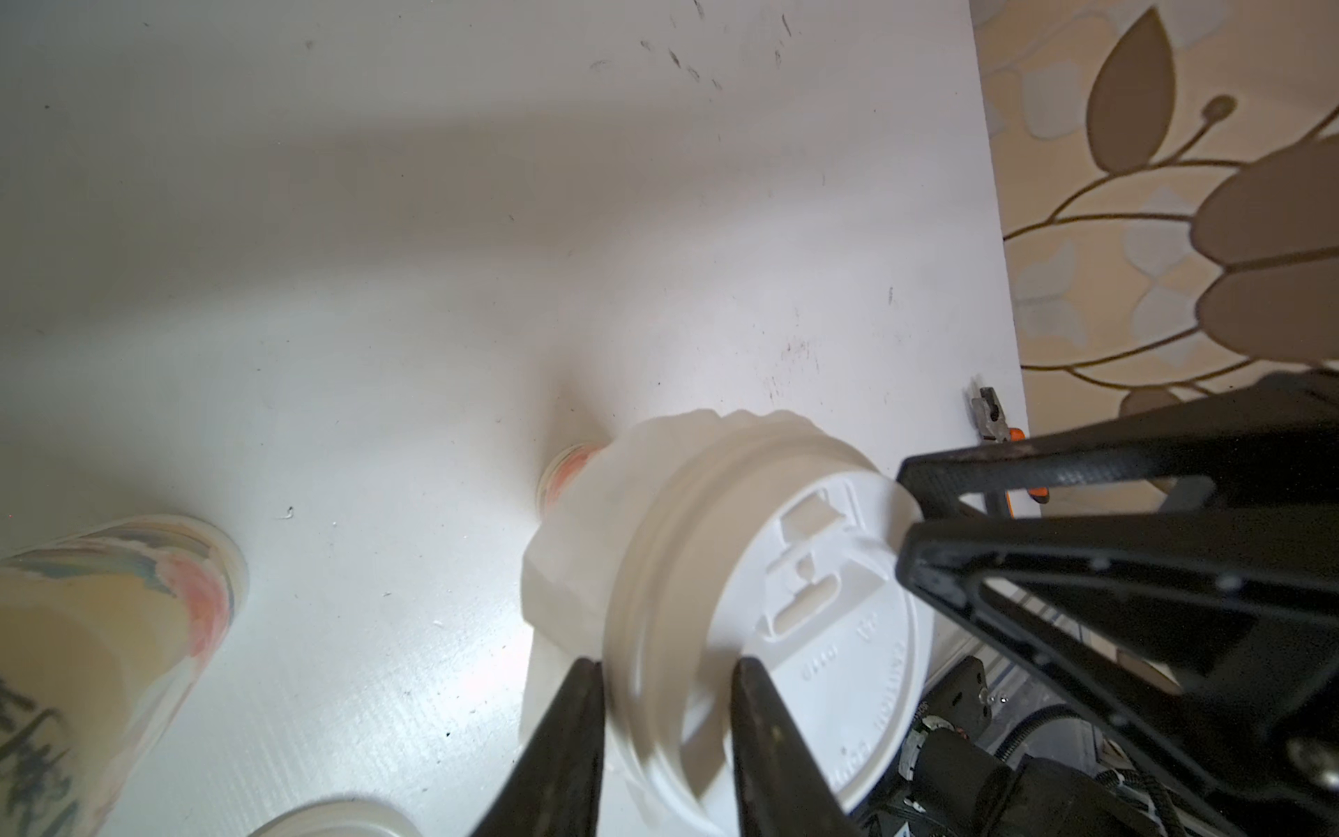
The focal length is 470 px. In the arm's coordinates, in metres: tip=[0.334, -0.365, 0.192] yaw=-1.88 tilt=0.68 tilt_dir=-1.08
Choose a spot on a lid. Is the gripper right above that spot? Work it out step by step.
Lid: at (755, 570)
Where the gripper would land: (668, 682)
Offset right in the image: about 0.014 m
Offset up in the image: about 0.021 m
Image right, in the arm's axes = (cos(yaw), sin(yaw)) = (cos(-1.88), sin(-1.88)) = (-0.304, -0.953)
Image up, in the arm's axes = (-sin(yaw), cos(yaw)) = (0.953, -0.304)
Move = offset right * image right + offset up * image up = 0.014 * (-0.304, -0.953) + 0.021 * (0.953, -0.304) = (0.016, -0.020) m
Target = tip + move = (0.334, -0.365) + (0.016, -0.020) = (0.350, -0.385) m
Distance to move = sqrt(0.016^2 + (-0.020)^2) = 0.026 m
Lined up (within 0.02 m)? 0.026 >= 0.02, so no
